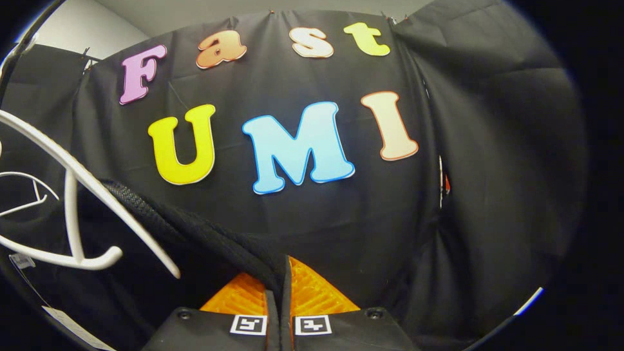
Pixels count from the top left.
Operator: Give me the range from the camera to the spot at column 143, row 141.
[A] 88.7 cm
[B] 59.5 cm
Robot: [B] 59.5 cm
Operator: Where along the depth axis is the spot at column 263, row 25, counting from the camera?
[A] 148.6 cm
[B] 74.7 cm
[C] 37.6 cm
[D] 18.9 cm
Robot: [B] 74.7 cm
Operator: For the spot at column 319, row 35 and the spot at column 207, row 214, whose distance to the camera is larger?
[A] the spot at column 207, row 214
[B] the spot at column 319, row 35
Robot: [B] the spot at column 319, row 35
Operator: Compute the depth of the spot at column 174, row 90 in camera coordinates.
[A] 29.5 cm
[B] 64.8 cm
Robot: [B] 64.8 cm
